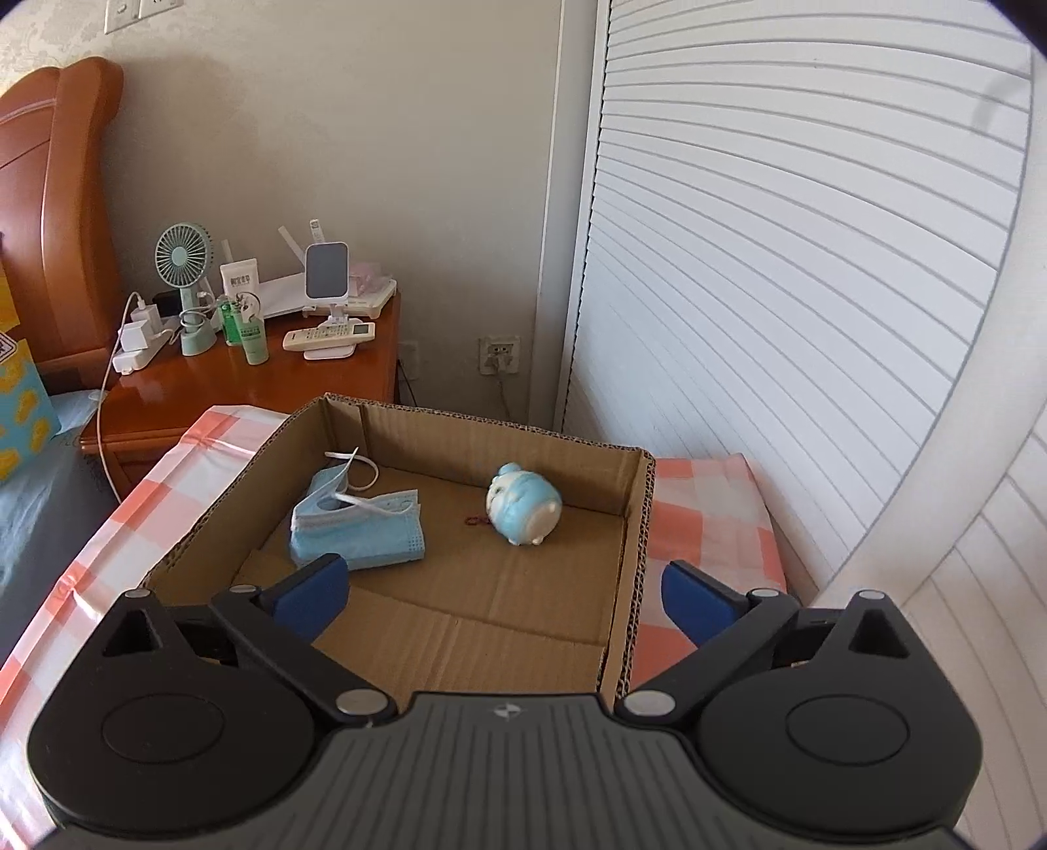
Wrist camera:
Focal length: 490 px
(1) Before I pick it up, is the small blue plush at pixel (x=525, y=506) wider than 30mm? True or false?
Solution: true
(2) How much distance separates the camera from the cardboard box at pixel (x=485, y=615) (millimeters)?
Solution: 283mm
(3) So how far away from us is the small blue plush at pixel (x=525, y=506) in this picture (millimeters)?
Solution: 310mm
